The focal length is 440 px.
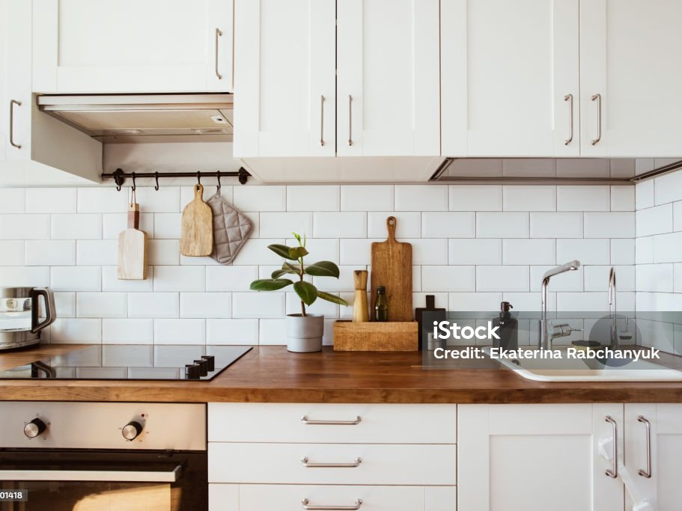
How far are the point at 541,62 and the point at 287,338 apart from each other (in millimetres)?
1310

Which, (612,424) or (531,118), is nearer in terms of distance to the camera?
(612,424)

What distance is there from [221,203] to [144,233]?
34cm

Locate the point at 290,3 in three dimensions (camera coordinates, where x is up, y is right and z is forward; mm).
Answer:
(826, -166, 1453)

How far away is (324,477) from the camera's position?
1.18 m

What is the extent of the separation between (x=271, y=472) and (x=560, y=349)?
1090 millimetres

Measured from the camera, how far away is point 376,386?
1182 mm

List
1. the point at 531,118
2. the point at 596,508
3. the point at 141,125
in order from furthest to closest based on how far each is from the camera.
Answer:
the point at 141,125
the point at 531,118
the point at 596,508

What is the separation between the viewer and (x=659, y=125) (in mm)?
1424

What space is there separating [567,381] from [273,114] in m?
1.19

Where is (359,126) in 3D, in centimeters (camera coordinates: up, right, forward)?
(42, 6, 144)

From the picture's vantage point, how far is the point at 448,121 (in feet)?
4.69

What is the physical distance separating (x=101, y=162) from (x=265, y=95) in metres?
0.90

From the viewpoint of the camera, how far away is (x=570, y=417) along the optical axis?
3.84ft

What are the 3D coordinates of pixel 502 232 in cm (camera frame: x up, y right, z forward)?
(10, 67, 182)

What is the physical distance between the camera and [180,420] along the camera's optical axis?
3.90ft

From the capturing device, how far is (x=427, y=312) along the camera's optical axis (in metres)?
1.78

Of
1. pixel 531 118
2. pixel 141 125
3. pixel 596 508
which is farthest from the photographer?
pixel 141 125

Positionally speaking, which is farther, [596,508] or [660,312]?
[660,312]

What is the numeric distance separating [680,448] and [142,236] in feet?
6.41

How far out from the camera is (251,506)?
1179 mm

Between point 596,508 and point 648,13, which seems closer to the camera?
point 596,508

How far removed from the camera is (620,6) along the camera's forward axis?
1.44m
